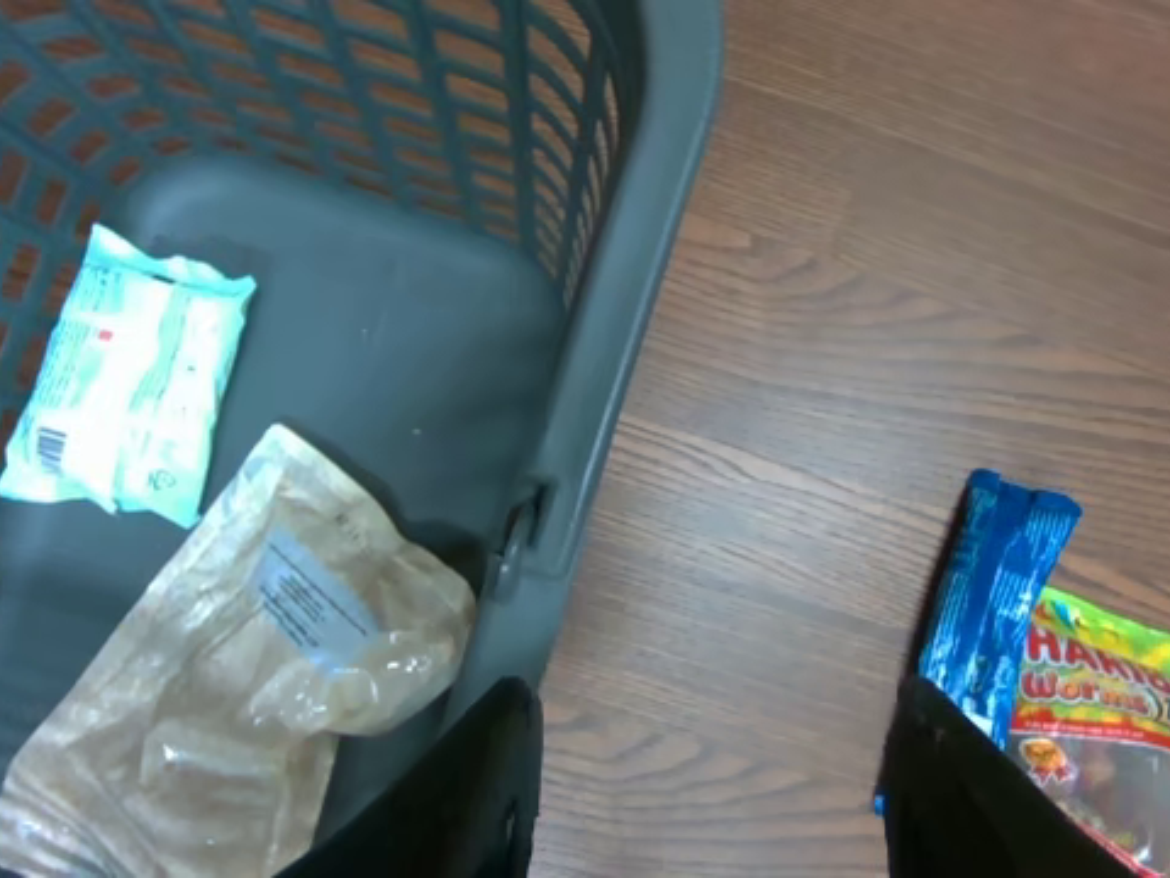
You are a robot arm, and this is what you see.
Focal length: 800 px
Tell me how far into the scene the Haribo bag @ column 1120, row 730 sits, measured from the camera.
409 mm
Okay, and how long is the white-green packet @ column 130, row 367?
120 mm
Estimate the distance between the camera and the white-green packet @ column 130, row 367.
362 mm
